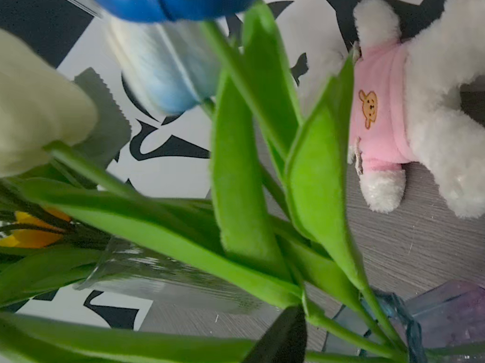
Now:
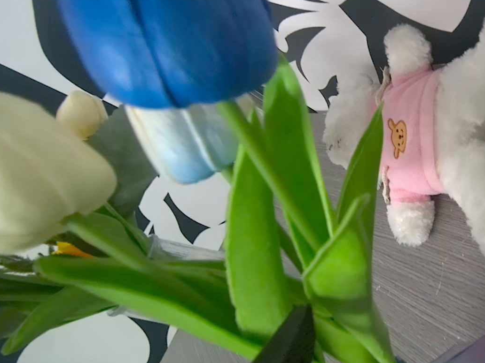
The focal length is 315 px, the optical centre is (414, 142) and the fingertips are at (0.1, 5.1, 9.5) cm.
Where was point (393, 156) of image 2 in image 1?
[364, 127]
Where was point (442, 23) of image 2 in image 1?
out of view
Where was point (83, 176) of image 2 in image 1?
[68, 102]
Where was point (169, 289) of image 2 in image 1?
[156, 214]
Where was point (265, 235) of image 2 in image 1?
[247, 160]
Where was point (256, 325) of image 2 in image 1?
[239, 246]
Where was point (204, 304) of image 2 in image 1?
[189, 230]
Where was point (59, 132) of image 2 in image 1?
[43, 65]
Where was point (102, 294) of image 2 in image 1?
[90, 215]
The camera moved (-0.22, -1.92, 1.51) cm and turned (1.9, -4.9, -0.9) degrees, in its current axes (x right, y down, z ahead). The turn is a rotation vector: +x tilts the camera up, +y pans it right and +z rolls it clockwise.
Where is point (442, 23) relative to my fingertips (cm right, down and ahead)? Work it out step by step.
In image 1: out of view, so can't triangulate
Depth by eye ≈ 30.8 cm
Right of the camera ≈ 2.7 cm
Down from the camera ≈ -10.9 cm
Offset = (right, down, depth) − fingertips = (2.7, -10.9, 30.8) − (0.1, 5.1, 9.5) = (2.6, -16.0, 21.3) cm
Between the fingers? no
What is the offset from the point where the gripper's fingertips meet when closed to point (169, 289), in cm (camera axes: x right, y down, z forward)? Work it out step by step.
In image 1: (156, 214)
Lens distortion: small
Without the rotation = (156, 214) rotated by (-1.9, 4.9, 0.9) degrees = (195, 217)
Disparity in y = 217 − 289 = -72 px
Pixels from centre = 217 − 142 = 75 px
Depth = (focal length × move down − pixels from centre × move ahead) ÷ disparity = (315 × (-1.92) − 75 × 1.51) ÷ (-72) = (-604.8 − 113.25) ÷ (-72) = -718.05 ÷ (-72) = 10.0 cm
Right of the camera ≈ -7.7 cm
Down from the camera ≈ 4.3 cm
Offset = (right, down, depth) − fingertips = (-7.7, 4.3, 10.0) − (0.1, 5.1, 9.5) = (-7.8, -0.8, 0.5) cm
Between the fingers? no
